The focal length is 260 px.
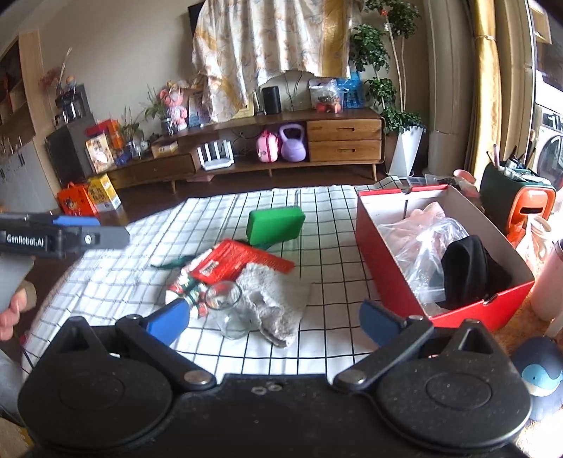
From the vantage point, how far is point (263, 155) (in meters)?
1.772

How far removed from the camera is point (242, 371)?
33.2cm

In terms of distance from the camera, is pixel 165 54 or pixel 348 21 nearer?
pixel 348 21

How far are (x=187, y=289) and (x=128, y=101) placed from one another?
7.442ft

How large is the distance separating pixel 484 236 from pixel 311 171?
66.97 inches

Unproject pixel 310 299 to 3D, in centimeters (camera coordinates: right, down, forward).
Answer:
(5.6, 9.8, 42.1)

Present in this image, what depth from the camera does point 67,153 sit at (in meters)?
1.830

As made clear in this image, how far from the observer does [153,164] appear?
1867 mm

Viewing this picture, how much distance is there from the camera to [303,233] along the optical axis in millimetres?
568

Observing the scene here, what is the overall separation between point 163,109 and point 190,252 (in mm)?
1788

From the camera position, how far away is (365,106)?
1.723m

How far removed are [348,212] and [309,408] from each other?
595 millimetres

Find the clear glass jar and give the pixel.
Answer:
(227, 310)

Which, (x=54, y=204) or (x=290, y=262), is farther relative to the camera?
(x=54, y=204)

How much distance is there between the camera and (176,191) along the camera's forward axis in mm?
2058

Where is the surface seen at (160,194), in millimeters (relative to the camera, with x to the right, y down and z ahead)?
(-996, -394, 2096)

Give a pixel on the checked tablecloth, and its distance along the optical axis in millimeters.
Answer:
(327, 247), 521 millimeters

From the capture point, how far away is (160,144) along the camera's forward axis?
1812 millimetres
